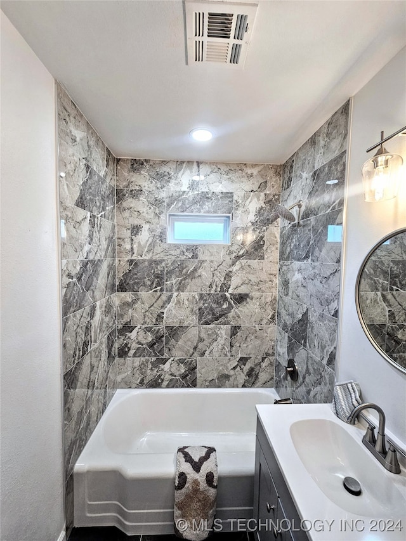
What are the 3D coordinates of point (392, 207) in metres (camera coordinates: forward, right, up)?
(1.02, 0.82, 0.27)

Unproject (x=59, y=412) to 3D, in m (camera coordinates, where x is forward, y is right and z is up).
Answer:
(1.29, -0.78, -0.78)

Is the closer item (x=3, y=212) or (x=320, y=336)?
(x=3, y=212)

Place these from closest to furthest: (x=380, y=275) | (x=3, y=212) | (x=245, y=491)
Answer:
1. (x=3, y=212)
2. (x=380, y=275)
3. (x=245, y=491)

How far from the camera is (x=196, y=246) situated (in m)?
2.25

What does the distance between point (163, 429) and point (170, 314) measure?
1.08 metres

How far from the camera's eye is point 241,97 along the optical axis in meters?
1.32

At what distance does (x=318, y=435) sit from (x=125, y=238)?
6.60 ft

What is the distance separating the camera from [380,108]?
1095mm

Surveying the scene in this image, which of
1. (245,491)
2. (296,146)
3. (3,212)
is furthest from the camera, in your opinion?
(296,146)

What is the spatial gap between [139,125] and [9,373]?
1595 mm

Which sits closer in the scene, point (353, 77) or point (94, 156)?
point (353, 77)

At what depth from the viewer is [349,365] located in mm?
1283

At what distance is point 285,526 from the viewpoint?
91cm

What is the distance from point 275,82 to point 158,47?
0.59m

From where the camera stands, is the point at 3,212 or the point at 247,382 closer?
the point at 3,212

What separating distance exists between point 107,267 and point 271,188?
1.68 meters

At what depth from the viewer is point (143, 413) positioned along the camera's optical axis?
222 centimetres

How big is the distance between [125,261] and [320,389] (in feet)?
6.09

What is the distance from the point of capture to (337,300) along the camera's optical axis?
4.52 feet

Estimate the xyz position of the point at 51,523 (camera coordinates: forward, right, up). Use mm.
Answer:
(1235, -790, -1322)

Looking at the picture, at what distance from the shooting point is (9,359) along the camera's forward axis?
3.08 ft

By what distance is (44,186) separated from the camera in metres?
1.15
